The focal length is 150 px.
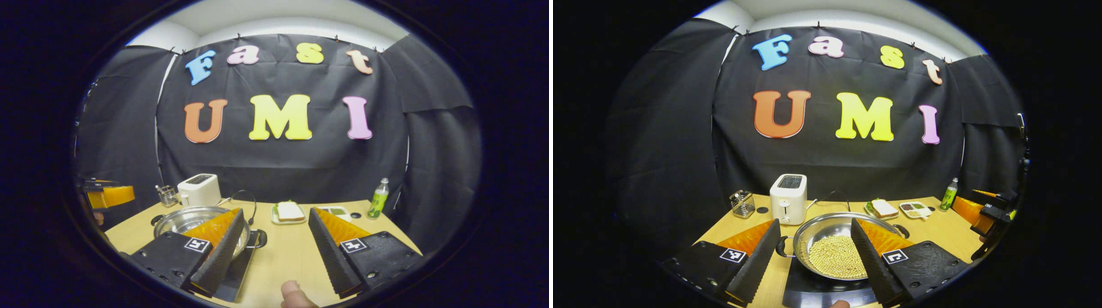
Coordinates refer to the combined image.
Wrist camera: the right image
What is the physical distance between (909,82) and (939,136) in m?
0.459

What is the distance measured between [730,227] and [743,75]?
88.5 centimetres

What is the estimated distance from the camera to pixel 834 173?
76.4 centimetres

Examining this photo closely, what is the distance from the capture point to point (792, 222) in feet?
1.454

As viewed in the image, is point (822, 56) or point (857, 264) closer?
point (857, 264)

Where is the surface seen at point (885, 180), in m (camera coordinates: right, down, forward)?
(0.339, 0.171, 0.790)

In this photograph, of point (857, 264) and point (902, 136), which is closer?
point (857, 264)

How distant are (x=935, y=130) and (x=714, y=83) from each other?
4.634 feet

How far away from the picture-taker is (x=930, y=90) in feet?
2.438

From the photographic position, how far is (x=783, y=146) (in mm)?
719

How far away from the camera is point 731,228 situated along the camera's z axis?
35.3 cm

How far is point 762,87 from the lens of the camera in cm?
67.2

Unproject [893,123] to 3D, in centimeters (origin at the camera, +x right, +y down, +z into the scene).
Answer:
(38.8, -20.5, 77.8)

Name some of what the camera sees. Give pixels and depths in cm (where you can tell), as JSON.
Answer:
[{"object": "steel pot", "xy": [828, 226], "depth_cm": 36.6}, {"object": "wire utensil holder", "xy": [742, 204]}, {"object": "green bottle", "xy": [948, 193]}, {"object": "sandwich plate", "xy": [882, 207], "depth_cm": 57.1}, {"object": "black induction cooktop", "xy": [821, 290]}, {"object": "divided tray", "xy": [914, 209], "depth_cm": 56.3}]

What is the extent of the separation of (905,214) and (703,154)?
103.9 centimetres

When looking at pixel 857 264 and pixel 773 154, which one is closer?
pixel 857 264

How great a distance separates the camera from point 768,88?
68.1 cm

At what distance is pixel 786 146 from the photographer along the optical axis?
722mm
